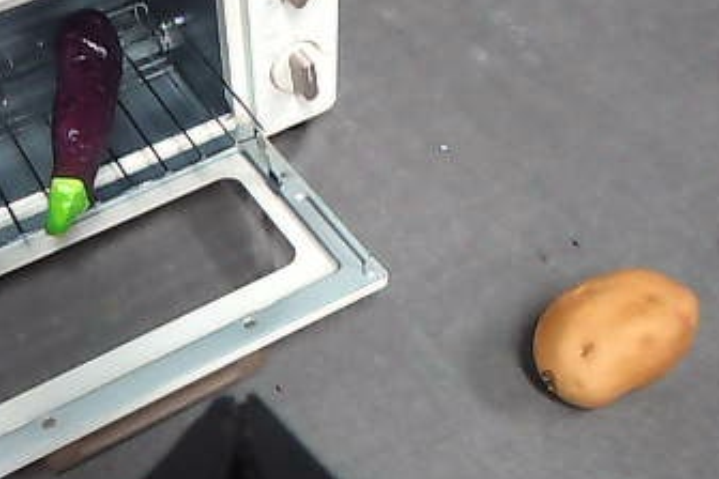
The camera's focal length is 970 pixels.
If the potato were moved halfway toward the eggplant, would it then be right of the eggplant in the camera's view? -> yes
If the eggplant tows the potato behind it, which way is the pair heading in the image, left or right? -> left
